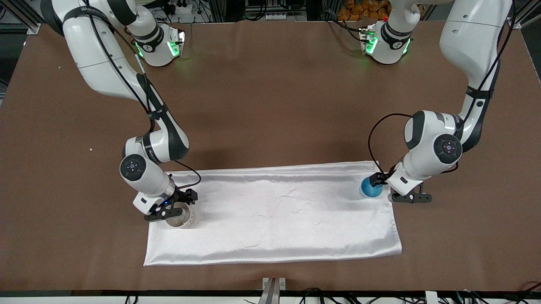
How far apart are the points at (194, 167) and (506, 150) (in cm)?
124.3
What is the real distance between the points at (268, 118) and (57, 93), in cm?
95.0
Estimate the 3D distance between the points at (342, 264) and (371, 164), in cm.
38.1
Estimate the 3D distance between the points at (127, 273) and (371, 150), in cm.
101.3
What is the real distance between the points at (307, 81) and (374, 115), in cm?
32.2
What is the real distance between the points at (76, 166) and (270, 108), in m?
0.821
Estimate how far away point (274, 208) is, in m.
1.034
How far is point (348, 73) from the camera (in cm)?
124.1
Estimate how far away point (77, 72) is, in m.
1.285
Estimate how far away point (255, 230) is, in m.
1.014
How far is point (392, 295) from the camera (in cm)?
95.4
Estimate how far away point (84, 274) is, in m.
0.976
